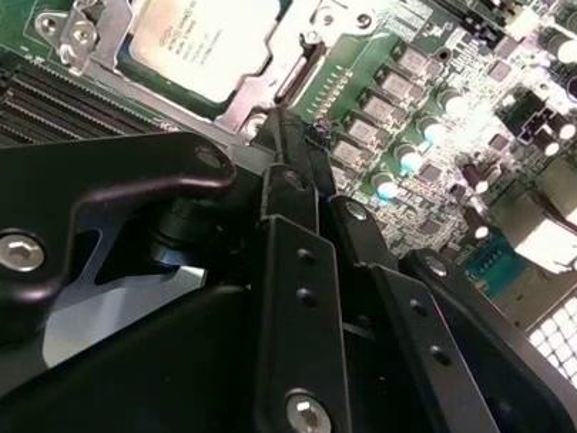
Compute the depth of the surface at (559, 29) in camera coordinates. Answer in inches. 7.8
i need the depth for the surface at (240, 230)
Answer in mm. 113
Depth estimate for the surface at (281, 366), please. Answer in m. 0.069
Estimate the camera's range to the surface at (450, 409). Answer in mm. 76
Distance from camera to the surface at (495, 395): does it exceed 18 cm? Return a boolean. false
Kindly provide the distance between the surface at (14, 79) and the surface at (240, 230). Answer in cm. 12.8
